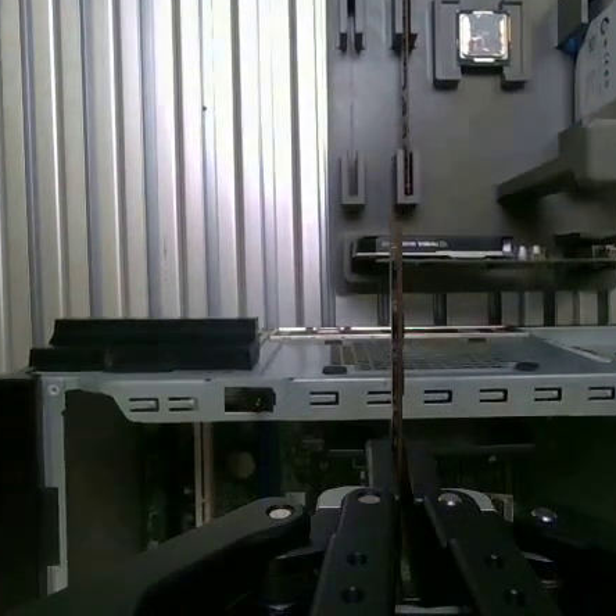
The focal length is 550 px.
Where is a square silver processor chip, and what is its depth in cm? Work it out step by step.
Location: (483, 27)
Opposite edges: (484, 11), (484, 63)
Apparent span = 63 - 11 = 52 px
True span: about 3.4 cm
Depth = focal length * true span / apparent span = 550 * 3.4 / 52 = 36.0 cm
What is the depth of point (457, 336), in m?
0.33
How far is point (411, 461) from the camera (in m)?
0.14
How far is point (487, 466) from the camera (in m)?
0.38
